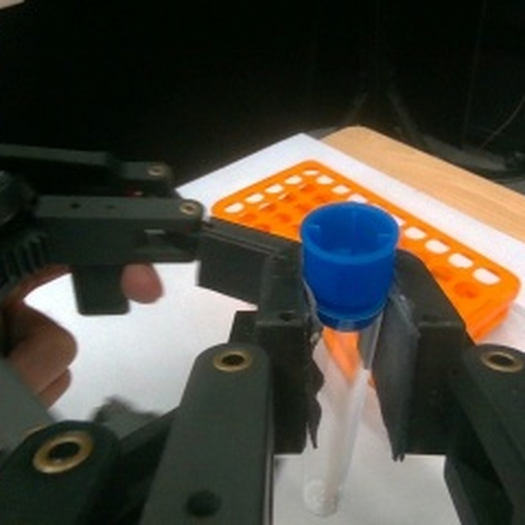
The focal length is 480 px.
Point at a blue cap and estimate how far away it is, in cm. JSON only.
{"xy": [348, 232], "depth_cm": 7.6}
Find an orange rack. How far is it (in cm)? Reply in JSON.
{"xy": [272, 204], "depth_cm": 43.2}
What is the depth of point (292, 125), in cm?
144.7
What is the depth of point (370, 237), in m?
0.076
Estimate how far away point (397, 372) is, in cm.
8.1
